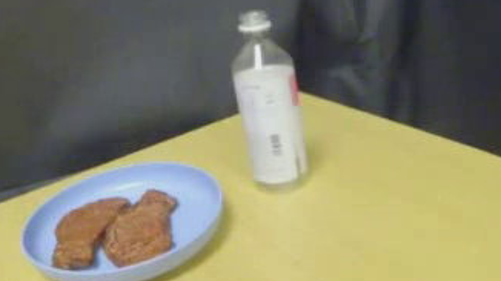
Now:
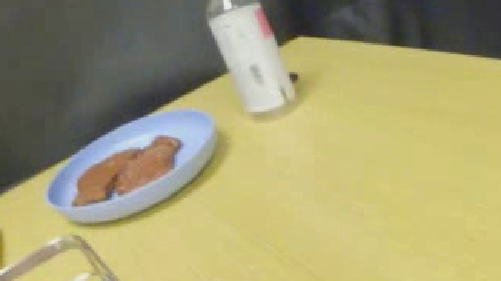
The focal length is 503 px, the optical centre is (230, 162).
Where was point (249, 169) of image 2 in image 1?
[257, 251]
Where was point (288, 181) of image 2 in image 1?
[303, 273]
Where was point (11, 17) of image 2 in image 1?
out of view
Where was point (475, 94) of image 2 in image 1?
[495, 196]
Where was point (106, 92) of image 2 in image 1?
[84, 118]
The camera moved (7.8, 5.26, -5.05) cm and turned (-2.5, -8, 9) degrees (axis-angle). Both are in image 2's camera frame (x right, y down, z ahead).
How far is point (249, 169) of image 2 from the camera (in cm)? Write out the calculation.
Same point in image 1: (257, 251)
Lens distortion: too large to triangulate
Estimated depth ≈ 49.1 cm
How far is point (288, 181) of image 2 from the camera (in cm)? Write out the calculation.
Same point in image 1: (303, 273)
Lens distortion: too large to triangulate
Estimated depth ≈ 44.0 cm
